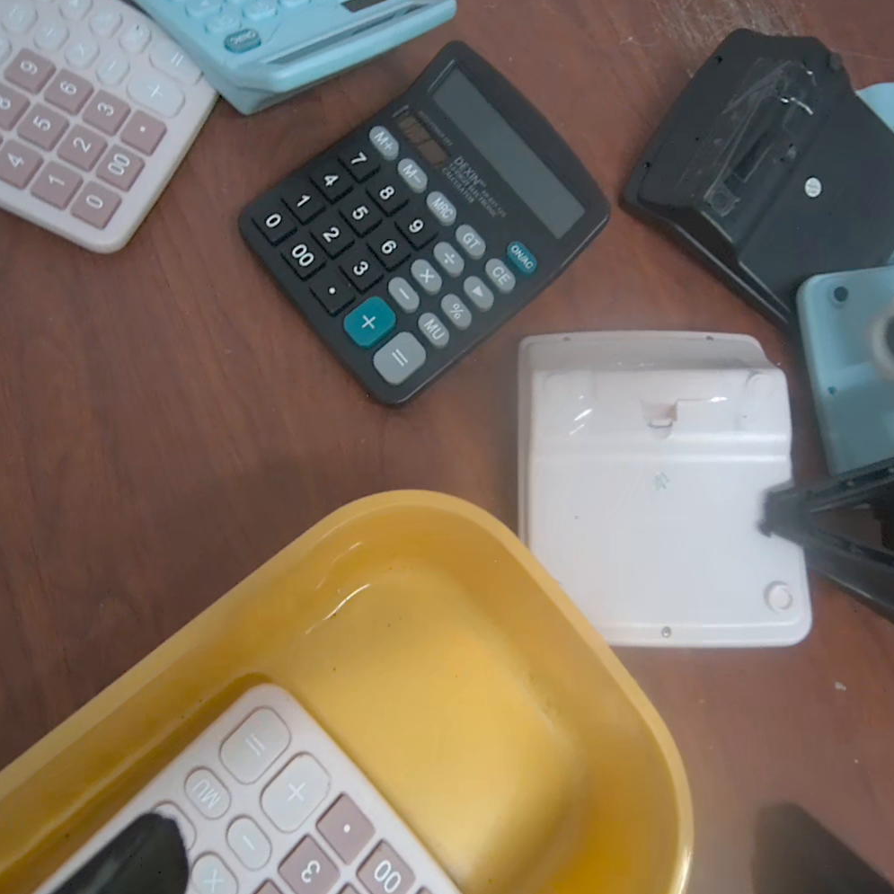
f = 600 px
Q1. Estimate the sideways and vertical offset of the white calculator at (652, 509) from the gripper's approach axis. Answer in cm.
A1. Right 7.7 centimeters, then down 3.9 centimeters

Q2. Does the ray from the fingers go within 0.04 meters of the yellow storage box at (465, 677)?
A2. No

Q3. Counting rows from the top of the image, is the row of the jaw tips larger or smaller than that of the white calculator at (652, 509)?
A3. Larger

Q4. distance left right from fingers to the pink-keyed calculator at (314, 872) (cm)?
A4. Left 5.4 centimeters

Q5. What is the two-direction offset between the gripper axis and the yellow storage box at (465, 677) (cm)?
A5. Left 0.3 centimeters, then down 9.3 centimeters

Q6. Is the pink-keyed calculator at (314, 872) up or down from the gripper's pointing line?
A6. Down

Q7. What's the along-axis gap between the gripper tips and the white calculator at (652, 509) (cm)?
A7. 16.6 centimeters

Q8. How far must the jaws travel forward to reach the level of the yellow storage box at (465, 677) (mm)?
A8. 130 millimeters

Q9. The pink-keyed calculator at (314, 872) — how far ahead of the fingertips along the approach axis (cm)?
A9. 6.6 centimeters

